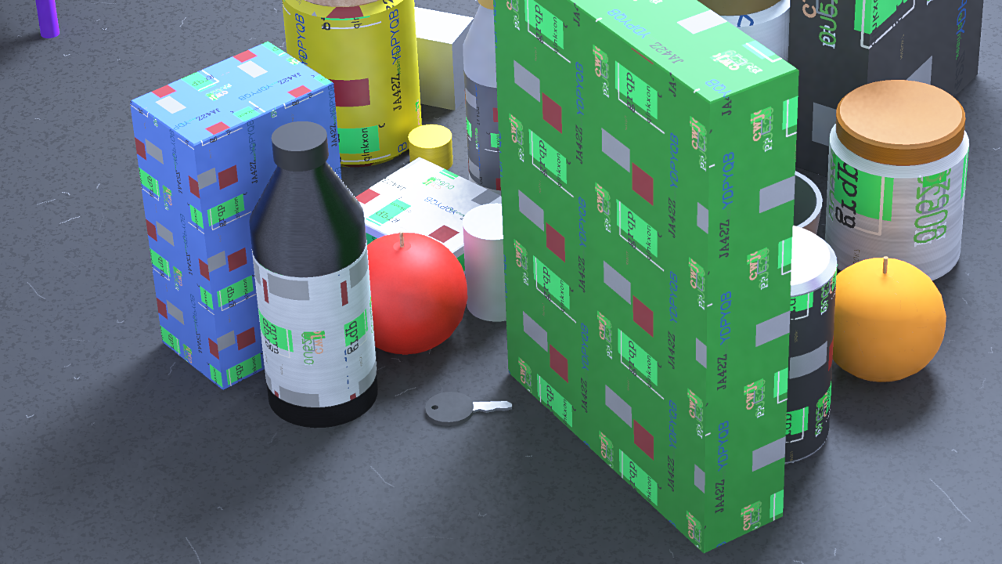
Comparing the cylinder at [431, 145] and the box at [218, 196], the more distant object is the cylinder.
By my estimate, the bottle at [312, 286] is 1.45 m from the camera.
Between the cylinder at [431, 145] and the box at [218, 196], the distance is 0.27 m.
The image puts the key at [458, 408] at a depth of 1.52 m.
